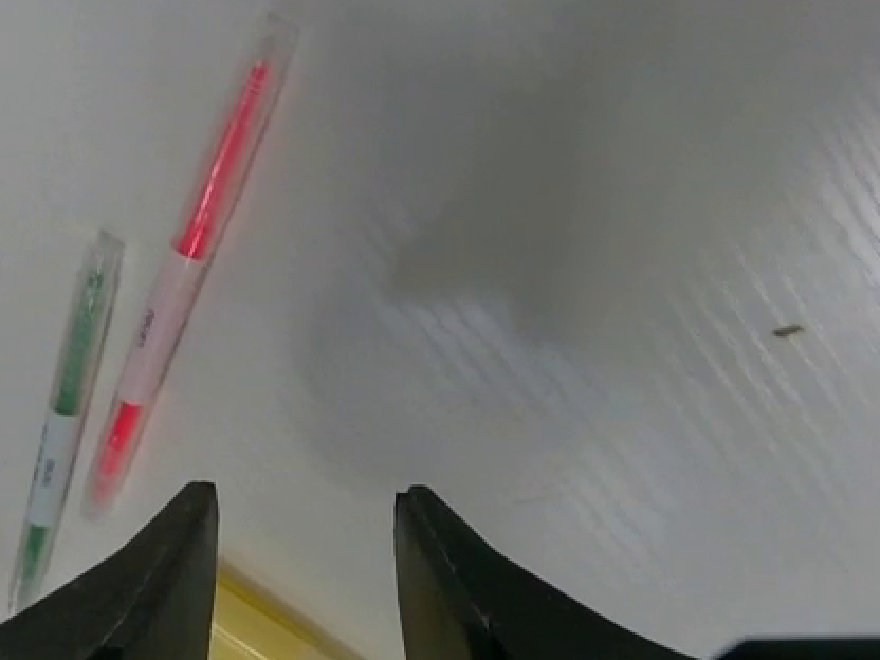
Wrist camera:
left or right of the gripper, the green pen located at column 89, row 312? left
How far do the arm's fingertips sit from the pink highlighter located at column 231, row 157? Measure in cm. 7.8
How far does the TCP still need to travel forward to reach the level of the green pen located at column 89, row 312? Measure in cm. 7.5
